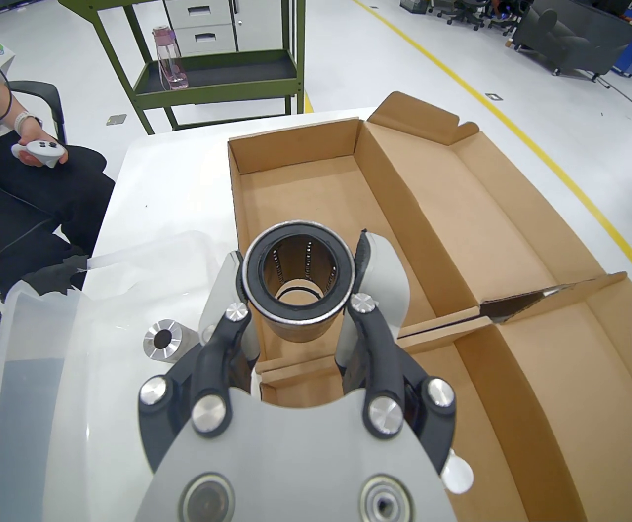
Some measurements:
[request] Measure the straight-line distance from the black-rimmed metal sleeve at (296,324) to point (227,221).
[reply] ~289 mm
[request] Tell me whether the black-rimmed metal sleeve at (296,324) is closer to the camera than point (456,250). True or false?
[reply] True
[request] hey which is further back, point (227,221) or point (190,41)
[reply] Point (190,41)
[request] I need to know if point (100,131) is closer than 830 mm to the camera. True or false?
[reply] False
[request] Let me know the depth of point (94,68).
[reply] ~1911 mm
